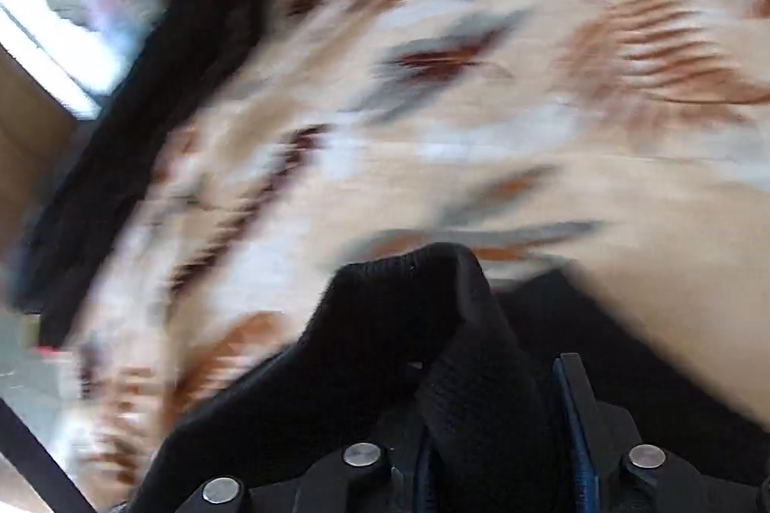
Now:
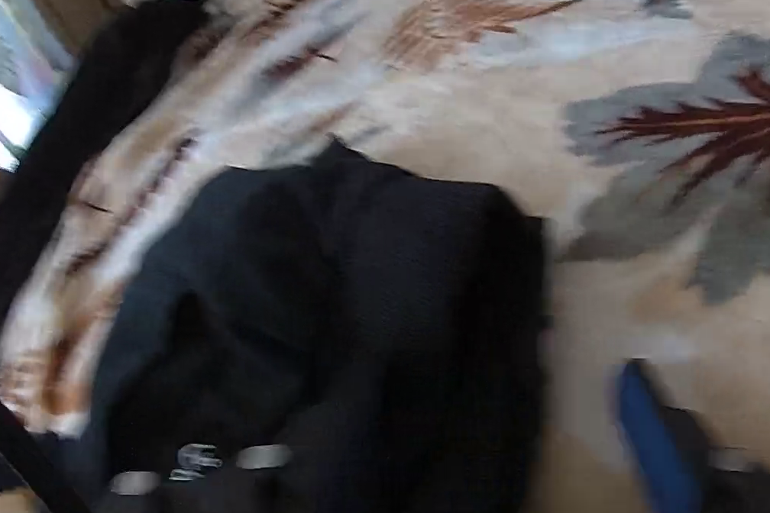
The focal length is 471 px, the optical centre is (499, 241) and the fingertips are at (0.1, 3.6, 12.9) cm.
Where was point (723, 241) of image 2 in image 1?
out of view
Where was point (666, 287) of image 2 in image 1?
out of view
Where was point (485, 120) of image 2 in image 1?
[729, 263]
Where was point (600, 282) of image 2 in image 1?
out of view
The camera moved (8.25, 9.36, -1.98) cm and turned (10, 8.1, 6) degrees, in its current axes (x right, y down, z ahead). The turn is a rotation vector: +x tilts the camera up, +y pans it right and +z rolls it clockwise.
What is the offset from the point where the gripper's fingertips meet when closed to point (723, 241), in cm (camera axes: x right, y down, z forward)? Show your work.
Same point in image 1: out of view, so can't triangulate
Depth: about 13.8 cm
Right of the camera: about 7.2 cm
Down from the camera: about 0.0 cm
From the fingertips = (right, down, depth) - fingertips = (7.2, 0.0, 13.8) - (0.1, 3.6, 12.9) = (7.1, -3.6, 0.9) cm
If I closed now, would that point be between the fingertips? no
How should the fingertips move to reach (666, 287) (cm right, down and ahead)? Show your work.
Same point in image 1: out of view, so can't triangulate
Depth: about 13.7 cm
Right of the camera: about 5.1 cm
Down from the camera: about 1.4 cm
From the fingertips = (right, down, depth) - fingertips = (5.1, 1.4, 13.7) - (0.1, 3.6, 12.9) = (5.0, -2.2, 0.8) cm
If I closed now, would that point be between the fingertips? no
